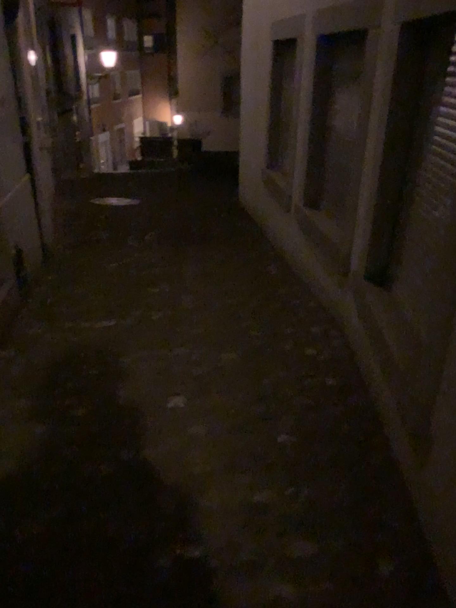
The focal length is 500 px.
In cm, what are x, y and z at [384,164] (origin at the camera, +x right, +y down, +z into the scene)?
(75, -63, 234)

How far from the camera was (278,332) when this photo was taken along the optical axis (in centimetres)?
310

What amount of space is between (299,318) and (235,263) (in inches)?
51.1

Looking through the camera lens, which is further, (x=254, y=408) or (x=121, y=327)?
(x=121, y=327)

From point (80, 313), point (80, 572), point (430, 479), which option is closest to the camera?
point (80, 572)

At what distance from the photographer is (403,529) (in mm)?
1620

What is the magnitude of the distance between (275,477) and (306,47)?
297 centimetres

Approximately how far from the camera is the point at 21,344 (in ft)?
9.53

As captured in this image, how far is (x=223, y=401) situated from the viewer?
2.37 meters

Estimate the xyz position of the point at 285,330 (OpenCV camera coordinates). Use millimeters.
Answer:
(365, 207, 3129)

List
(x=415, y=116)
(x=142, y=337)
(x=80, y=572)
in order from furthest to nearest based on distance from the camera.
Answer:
(x=142, y=337) > (x=415, y=116) > (x=80, y=572)

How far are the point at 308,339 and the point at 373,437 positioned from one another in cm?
97

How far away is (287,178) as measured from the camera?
172 inches

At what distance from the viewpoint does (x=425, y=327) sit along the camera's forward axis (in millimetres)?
1921

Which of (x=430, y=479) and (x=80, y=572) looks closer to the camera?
(x=80, y=572)

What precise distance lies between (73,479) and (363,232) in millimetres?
1745

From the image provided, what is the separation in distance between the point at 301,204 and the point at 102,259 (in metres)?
1.86

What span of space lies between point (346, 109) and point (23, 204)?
91.1 inches

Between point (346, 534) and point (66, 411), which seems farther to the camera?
point (66, 411)

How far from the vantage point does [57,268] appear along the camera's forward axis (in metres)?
4.17

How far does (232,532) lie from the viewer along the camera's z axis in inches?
64.8

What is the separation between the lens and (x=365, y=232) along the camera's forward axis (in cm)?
250

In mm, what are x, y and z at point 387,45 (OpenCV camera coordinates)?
(705, -1110, 2184)
